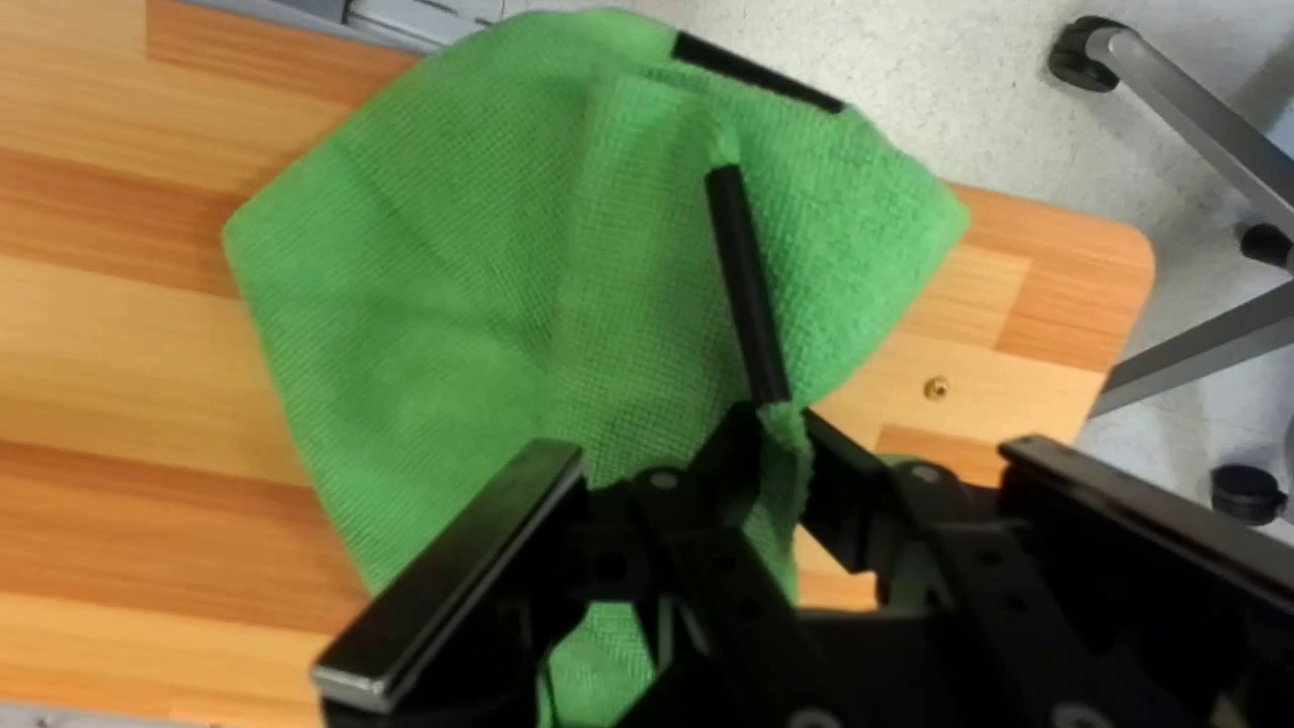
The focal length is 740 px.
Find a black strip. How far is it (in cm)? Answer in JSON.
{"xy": [725, 188], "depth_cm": 15.6}
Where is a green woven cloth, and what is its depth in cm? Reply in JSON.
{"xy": [473, 261], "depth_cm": 19.7}
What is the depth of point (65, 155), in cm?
19.5
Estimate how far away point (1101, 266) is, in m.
0.221
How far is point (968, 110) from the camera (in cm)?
79.3
